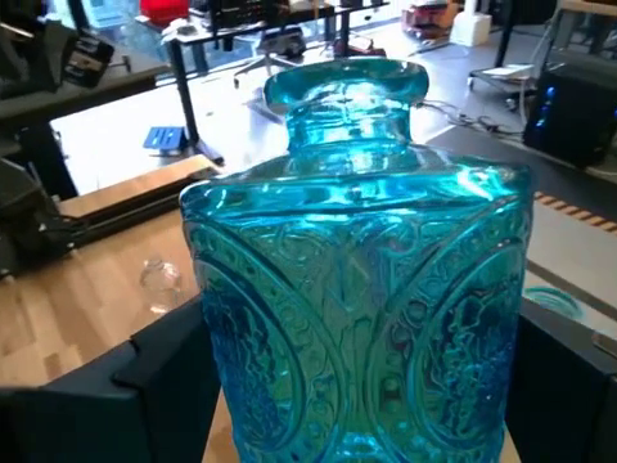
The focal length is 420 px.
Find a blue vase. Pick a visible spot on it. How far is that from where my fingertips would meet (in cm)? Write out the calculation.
Where the fingertips would meet: at (352, 301), depth ≈ 10.9 cm
Blue vase: at (356, 239), depth ≈ 6.3 cm
Ahead = object depth - fingertip depth = 6.3 - 10.9 = -4.6 cm
Right of the fingertips ≈ -0.4 cm
Down from the fingertips ≈ -1.7 cm
Straight-line distance = √(ahead² + right² + down²) = √((-4.6)² + (-0.4)² + (-1.7)²) = 4.9 cm
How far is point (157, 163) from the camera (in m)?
2.66
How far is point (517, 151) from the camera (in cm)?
275.9
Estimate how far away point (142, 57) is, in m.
1.21
